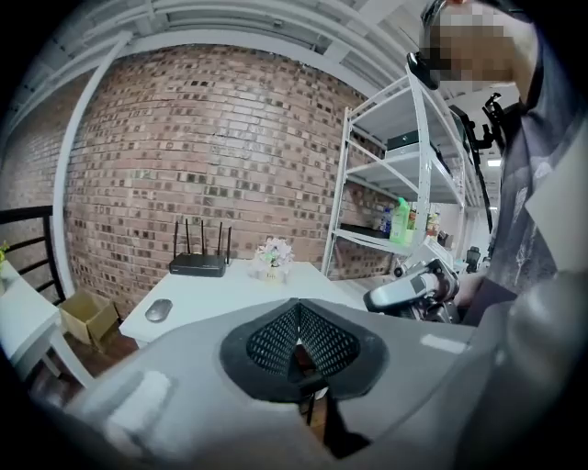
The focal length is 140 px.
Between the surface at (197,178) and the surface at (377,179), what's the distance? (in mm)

approximately 1161 millimetres

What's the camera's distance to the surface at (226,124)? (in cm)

approximately 66.0 centimetres

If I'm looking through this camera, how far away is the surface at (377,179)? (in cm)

approximately 87.8 centimetres

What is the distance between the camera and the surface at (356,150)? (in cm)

approximately 97.4 centimetres

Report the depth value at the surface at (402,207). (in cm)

approximately 56.9 centimetres

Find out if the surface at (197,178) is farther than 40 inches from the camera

no

